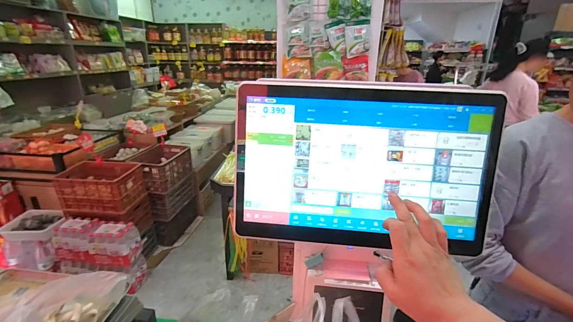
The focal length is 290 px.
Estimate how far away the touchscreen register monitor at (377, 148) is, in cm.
43.1
